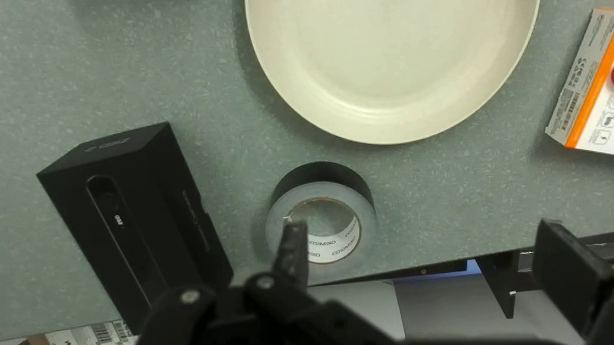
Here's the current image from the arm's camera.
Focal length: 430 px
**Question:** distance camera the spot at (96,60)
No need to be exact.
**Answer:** about 43cm

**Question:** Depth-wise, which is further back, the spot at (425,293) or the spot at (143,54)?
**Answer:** the spot at (425,293)

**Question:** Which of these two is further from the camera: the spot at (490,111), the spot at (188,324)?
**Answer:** the spot at (490,111)

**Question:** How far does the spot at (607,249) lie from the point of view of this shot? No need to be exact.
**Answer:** about 57cm

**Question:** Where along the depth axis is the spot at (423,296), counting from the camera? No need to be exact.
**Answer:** about 93cm

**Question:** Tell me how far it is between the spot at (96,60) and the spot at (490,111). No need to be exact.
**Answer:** about 39cm

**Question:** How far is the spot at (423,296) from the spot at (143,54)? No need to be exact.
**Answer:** about 75cm

